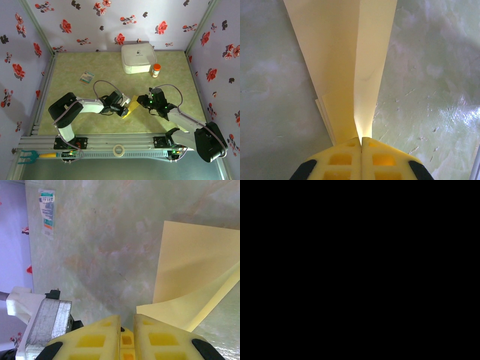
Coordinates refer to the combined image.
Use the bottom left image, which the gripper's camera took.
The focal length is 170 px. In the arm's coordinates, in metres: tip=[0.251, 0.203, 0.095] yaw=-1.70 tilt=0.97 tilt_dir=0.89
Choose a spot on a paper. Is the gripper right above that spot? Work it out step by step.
Paper: at (201, 270)
Going straight down, the gripper lands at: (201, 298)
Gap right in the picture ≈ 0.001 m
Gap up in the picture ≈ 0.024 m
Picture right, in the arm's axes = (cos(yaw), sin(yaw)) = (cos(-1.70), sin(-1.70)) = (-0.129, -0.992)
Picture up, in the arm's axes = (-sin(yaw), cos(yaw)) = (0.992, -0.129)
Move = gap right × picture right + gap up × picture up = 0.001 × (-0.129, -0.992) + 0.024 × (0.992, -0.129) = (0.024, -0.004) m
Goal = tip + move = (0.251, 0.203) + (0.024, -0.004) = (0.275, 0.199) m
Length of the move = √(0.024² + (-0.004)²) = 0.024 m
Lined up (within 0.02 m)? 0.024 ≥ 0.02, so no
